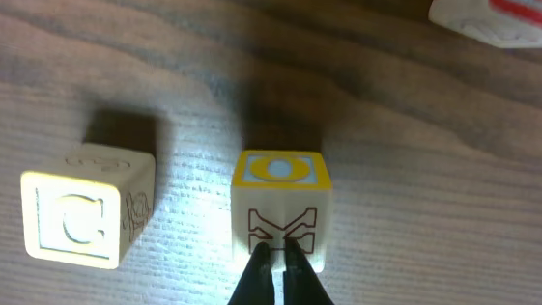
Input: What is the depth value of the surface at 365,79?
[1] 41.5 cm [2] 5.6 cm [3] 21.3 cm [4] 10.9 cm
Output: 4
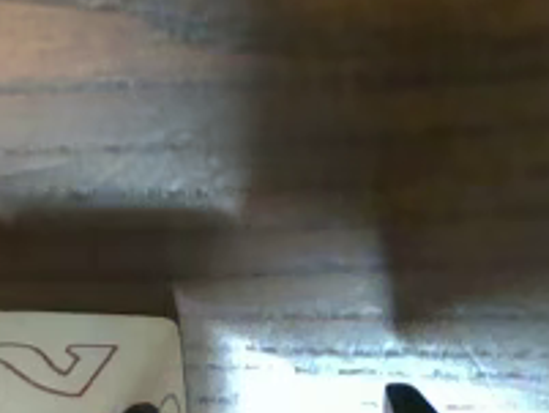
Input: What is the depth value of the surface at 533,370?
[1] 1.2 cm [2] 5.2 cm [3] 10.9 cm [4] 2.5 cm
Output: 3
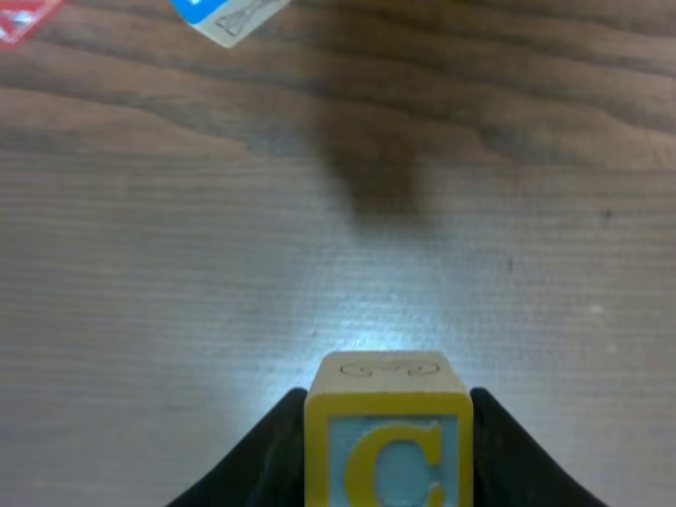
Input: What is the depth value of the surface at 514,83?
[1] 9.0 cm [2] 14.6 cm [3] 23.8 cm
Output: 2
